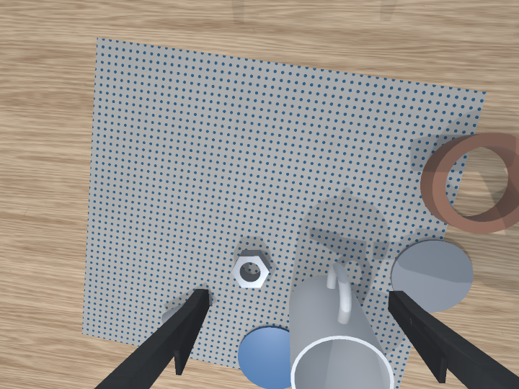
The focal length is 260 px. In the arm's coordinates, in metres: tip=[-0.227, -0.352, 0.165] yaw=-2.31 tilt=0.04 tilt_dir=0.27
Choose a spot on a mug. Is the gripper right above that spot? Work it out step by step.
Mug: pixel (326, 325)
Where the gripper would land: (290, 219)
Gap right in the image ≈ 0.029 m
Gap up in the image ≈ -0.070 m
Image right, in the arm's axes = (cos(yaw), sin(yaw)) = (cos(-2.31), sin(-2.31)) = (-0.674, -0.739)
Image up, in the arm's axes = (-sin(yaw), cos(yaw)) = (0.739, -0.674)
Move = gap right × image right + gap up × image up = 0.029 × (-0.674, -0.739) + (-0.070) × (0.739, -0.674) = (-0.071, 0.026) m
Target = tip + move = (-0.227, -0.352) + (-0.071, 0.026) = (-0.298, -0.326) m
Length of the move = √((-0.071)² + 0.026²) = 0.076 m
Lined up (within 0.02 m)? 0.076 ≥ 0.02, so no
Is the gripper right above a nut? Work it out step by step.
Nut: pixel (249, 277)
Where the gripper would land: (290, 219)
Gap right in the image ≈ -0.050 m
Gap up in the image ≈ -0.068 m
Image right, in the arm's axes = (cos(yaw), sin(yaw)) = (cos(-2.31), sin(-2.31)) = (-0.674, -0.739)
Image up, in the arm's axes = (-sin(yaw), cos(yaw)) = (0.739, -0.674)
Move = gap right × image right + gap up × image up = -0.050 × (-0.674, -0.739) + (-0.068) × (0.739, -0.674) = (-0.017, 0.083) m
Target = tip + move = (-0.227, -0.352) + (-0.017, 0.083) = (-0.244, -0.269) m
Length of the move = √((-0.017)² + 0.083²) = 0.085 m
Lined up (within 0.02 m)? 0.085 ≥ 0.02, so no
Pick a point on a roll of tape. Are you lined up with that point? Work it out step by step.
Roll of tape: pixel (440, 170)
Where the gripper would land: (290, 219)
Gap right in the image ≈ 0.148 m
Gap up in the image ≈ 0.057 m
Image right, in the arm's axes = (cos(yaw), sin(yaw)) = (cos(-2.31), sin(-2.31)) = (-0.674, -0.739)
Image up, in the arm's axes = (-sin(yaw), cos(yaw)) = (0.739, -0.674)
Move = gap right × image right + gap up × image up = 0.148 × (-0.674, -0.739) + 0.057 × (0.739, -0.674) = (-0.058, -0.148) m
Target = tip + move = (-0.227, -0.352) + (-0.058, -0.148) = (-0.285, -0.500) m
Length of the move = √((-0.058)² + (-0.148)²) = 0.159 m
Lined up (within 0.02 m)? 0.159 ≥ 0.02, so no
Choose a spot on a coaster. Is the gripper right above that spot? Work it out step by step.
Coaster: pixel (432, 274)
Where the gripper would land: (290, 219)
Gap right in the image ≈ 0.160 m
Gap up in the image ≈ -0.063 m
Image right, in the arm's axes = (cos(yaw), sin(yaw)) = (cos(-2.31), sin(-2.31)) = (-0.674, -0.739)
Image up, in the arm's axes = (-sin(yaw), cos(yaw)) = (0.739, -0.674)
Move = gap right × image right + gap up × image up = 0.160 × (-0.674, -0.739) + (-0.063) × (0.739, -0.674) = (-0.154, -0.076) m
Target = tip + move = (-0.227, -0.352) + (-0.154, -0.076) = (-0.381, -0.428) m
Length of the move = √((-0.154)² + (-0.076)²) = 0.172 m
Lined up (within 0.02 m)? 0.172 ≥ 0.02, so no
